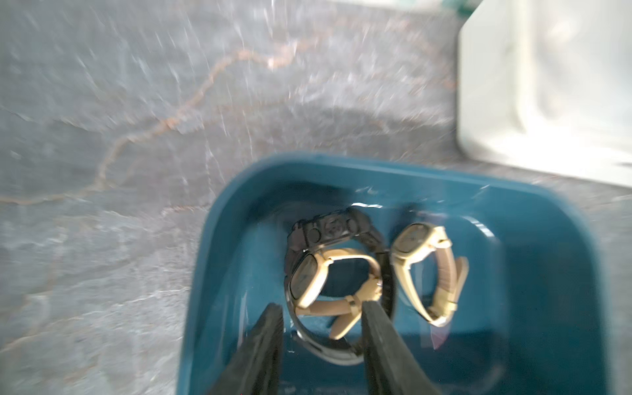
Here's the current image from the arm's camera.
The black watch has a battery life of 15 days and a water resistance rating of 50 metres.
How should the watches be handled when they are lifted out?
Gently, by the strap, avoiding the face
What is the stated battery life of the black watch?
15 days
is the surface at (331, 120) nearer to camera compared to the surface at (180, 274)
No.
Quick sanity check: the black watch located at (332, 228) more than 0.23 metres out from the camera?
No.
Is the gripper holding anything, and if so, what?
The gripper does not appear to be holding anything; its dark fingers are positioned over the teal container.
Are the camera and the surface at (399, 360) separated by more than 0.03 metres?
Yes.
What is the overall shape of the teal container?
Rectangular with rounded corners
